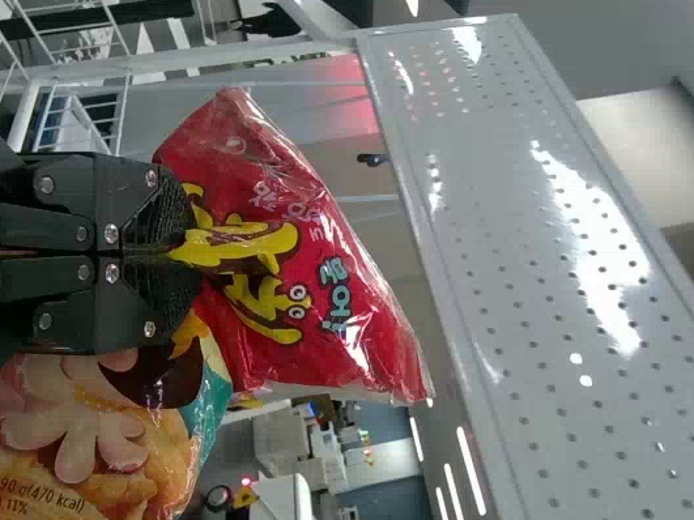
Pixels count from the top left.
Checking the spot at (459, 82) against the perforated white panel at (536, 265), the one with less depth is the perforated white panel at (536, 265).
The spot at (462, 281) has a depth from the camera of 37.7 cm.
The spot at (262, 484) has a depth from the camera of 376.0 cm.
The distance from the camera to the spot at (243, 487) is 376.7 cm.
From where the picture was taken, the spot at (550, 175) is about 43.3 cm away.
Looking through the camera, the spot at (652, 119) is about 187.8 cm away.
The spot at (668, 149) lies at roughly 178.2 cm from the camera.
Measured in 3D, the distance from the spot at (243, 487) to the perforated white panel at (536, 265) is 386.6 cm.
